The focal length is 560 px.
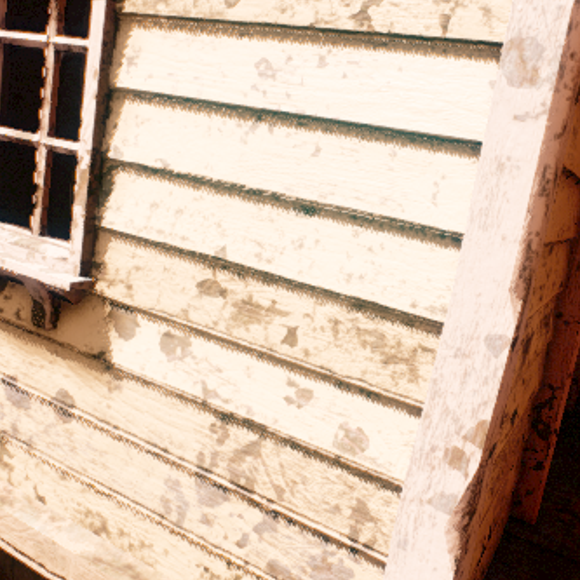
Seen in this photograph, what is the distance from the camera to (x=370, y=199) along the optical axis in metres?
1.35

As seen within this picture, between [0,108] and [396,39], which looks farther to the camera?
[0,108]

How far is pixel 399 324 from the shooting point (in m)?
1.36

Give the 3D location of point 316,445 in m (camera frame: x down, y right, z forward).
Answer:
(0.41, 0.08, 1.52)

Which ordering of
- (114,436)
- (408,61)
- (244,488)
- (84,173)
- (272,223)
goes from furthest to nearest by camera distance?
(114,436)
(84,173)
(244,488)
(272,223)
(408,61)

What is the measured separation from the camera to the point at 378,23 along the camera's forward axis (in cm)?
129

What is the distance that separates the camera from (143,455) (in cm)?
191

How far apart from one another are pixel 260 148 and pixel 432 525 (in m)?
1.06

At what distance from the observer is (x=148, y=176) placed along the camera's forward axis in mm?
1773

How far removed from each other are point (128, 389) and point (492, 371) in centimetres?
119

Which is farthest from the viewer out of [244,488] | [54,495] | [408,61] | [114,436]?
[54,495]

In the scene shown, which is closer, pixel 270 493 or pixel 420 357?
pixel 420 357

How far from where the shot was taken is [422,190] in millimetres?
1277

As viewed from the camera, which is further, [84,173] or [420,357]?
[84,173]

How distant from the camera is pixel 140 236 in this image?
179 cm

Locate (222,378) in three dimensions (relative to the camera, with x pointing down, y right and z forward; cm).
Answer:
(25, -18, 168)

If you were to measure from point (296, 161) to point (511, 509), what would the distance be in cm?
188

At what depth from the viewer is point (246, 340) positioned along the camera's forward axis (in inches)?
63.3

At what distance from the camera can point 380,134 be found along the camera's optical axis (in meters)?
1.33

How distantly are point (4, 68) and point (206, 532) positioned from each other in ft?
5.83

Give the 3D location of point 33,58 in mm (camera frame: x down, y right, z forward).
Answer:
(-3306, -3512, 8568)

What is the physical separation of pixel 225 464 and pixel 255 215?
731 millimetres

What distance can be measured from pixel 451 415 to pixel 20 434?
64.6 inches
